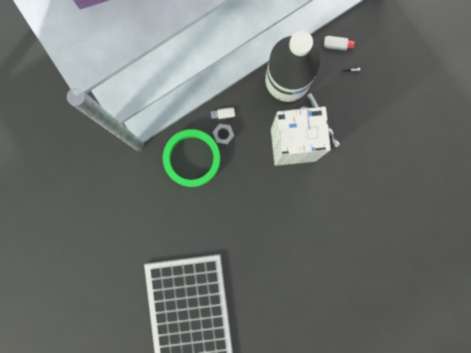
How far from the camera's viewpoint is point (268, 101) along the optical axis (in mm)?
1292

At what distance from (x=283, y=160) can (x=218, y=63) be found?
0.723 ft

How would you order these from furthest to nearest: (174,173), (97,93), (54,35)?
(174,173) > (97,93) > (54,35)

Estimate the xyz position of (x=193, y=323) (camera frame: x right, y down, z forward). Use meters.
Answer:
(-0.070, 0.249, 1.252)

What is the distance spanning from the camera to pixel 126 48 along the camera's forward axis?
0.783 m

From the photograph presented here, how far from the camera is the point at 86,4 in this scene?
0.776 meters

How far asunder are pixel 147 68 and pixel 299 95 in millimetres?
290

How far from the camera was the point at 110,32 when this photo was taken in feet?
2.573

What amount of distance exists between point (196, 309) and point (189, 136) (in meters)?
0.294

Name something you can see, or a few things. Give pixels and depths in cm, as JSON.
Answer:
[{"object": "plug", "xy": [338, 43], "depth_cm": 128.7}]

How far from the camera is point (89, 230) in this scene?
4.195 feet

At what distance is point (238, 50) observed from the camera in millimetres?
1284

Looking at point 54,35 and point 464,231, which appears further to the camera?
point 464,231

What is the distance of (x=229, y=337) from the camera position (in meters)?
1.255

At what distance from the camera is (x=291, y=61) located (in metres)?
1.055

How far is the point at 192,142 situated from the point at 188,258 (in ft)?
0.658

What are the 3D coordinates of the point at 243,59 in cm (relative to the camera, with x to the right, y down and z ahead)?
(1.5, -20.2, 128.3)

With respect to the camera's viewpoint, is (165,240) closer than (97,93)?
No
